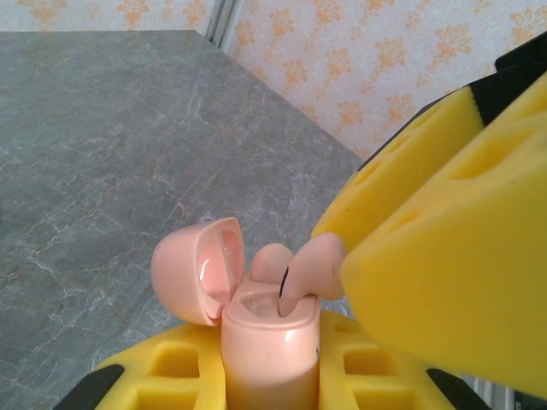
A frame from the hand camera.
Input: dist the surface at (233, 144) to the surface at (314, 312)? (in centimetres)
Output: About 42.3 cm
Input: Quick one: depth of the surface at (153, 120)? (in centimetres)
Output: About 43.5 cm
Input: From where this photo was taken, how far away is the surface at (133, 297)? (in centimetres)
Output: About 27.2 cm
